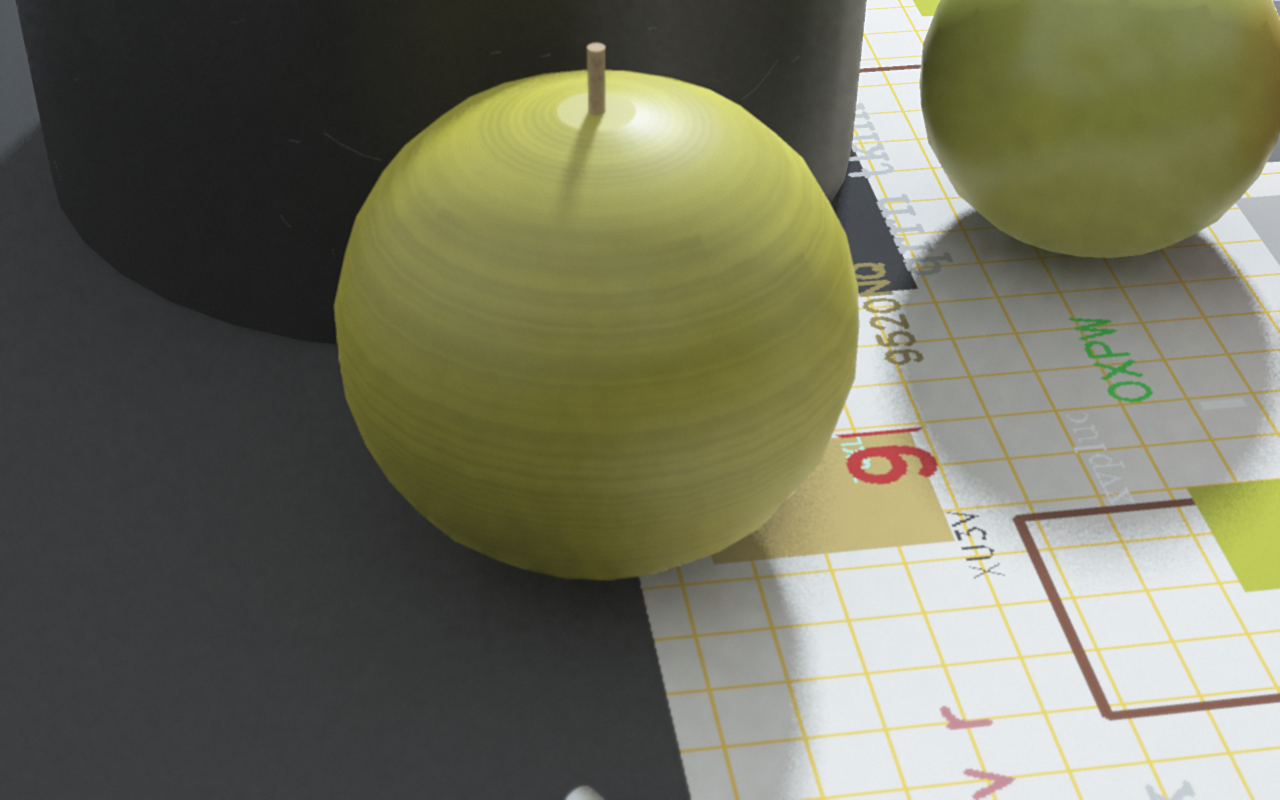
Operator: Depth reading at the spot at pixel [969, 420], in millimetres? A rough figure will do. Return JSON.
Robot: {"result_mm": 386}
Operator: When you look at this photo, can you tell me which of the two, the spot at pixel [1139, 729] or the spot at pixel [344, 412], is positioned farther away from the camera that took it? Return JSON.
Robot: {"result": "spot at pixel [344, 412]"}
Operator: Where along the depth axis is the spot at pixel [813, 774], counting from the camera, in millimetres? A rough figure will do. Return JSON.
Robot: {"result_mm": 318}
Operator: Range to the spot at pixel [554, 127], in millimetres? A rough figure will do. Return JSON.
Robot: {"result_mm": 319}
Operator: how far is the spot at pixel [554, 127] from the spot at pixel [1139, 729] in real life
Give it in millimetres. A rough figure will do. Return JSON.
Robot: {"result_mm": 121}
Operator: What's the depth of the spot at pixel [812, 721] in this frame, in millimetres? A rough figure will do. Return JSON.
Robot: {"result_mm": 326}
